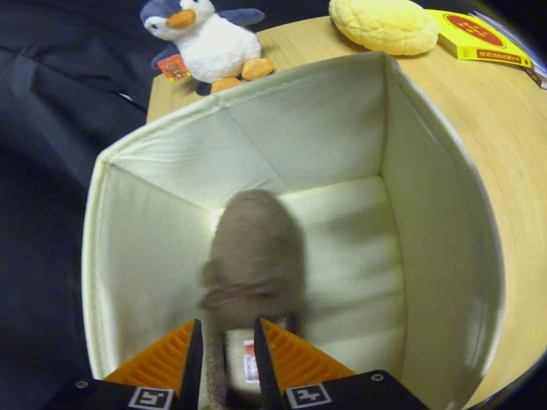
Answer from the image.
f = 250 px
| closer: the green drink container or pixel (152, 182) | No green drink container in view |
| pixel of the blue-white penguin | (204, 34) |
| measured depth of pixel (258, 256) (centimetres) | 19.0 |
